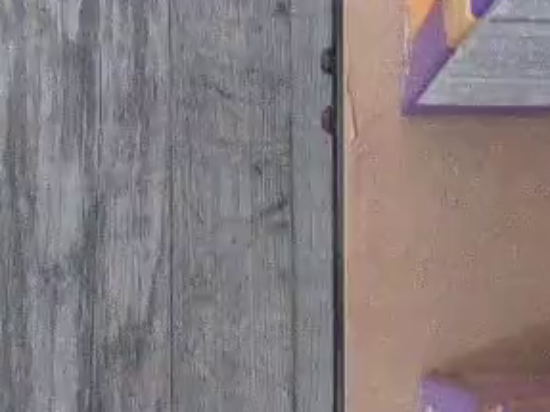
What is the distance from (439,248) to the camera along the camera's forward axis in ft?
1.242

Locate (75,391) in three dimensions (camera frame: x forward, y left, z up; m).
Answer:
(0.441, 0.076, -0.071)

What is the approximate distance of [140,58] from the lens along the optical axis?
0.452 metres

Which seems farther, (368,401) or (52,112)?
(52,112)

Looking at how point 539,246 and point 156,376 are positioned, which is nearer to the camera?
point 539,246

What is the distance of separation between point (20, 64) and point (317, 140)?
0.389 feet

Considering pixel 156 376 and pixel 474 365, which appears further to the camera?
pixel 156 376

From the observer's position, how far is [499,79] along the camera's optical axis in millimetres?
321

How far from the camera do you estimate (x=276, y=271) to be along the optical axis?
44.7 cm

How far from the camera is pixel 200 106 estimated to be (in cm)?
45.1

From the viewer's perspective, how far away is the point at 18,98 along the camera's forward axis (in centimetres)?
45.0

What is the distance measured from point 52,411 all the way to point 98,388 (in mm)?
19

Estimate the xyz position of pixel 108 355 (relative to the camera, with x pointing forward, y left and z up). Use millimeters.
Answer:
(443, 64, -57)

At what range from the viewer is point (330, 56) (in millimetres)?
398

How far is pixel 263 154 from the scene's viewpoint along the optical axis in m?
0.450

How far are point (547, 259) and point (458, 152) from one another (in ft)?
0.150

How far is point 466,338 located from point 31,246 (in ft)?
0.569

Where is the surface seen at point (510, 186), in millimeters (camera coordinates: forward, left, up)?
(380, -78, 6)

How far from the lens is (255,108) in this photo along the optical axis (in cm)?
45.2

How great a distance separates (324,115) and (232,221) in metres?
0.054

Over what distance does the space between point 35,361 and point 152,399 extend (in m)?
0.047
